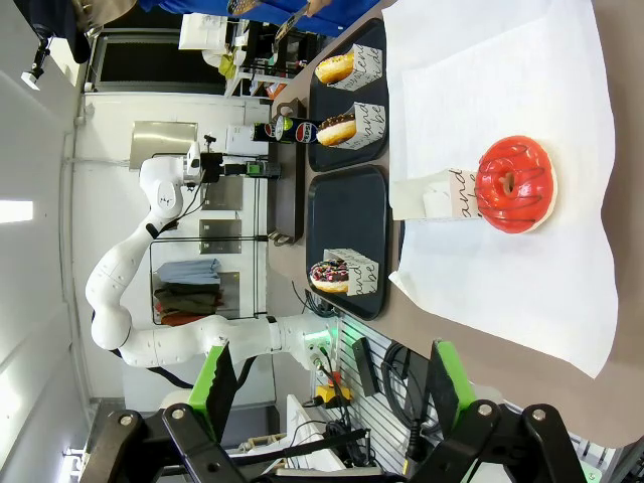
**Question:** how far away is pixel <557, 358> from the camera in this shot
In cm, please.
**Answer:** 29.1 centimetres

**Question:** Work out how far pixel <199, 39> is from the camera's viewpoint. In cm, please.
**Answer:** 219.4 centimetres

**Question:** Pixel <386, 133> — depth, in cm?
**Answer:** 55.2 centimetres

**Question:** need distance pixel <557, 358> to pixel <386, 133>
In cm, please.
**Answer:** 41.0 centimetres

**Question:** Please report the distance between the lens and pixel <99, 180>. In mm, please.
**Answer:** 3630 millimetres

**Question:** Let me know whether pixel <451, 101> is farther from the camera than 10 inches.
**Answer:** yes

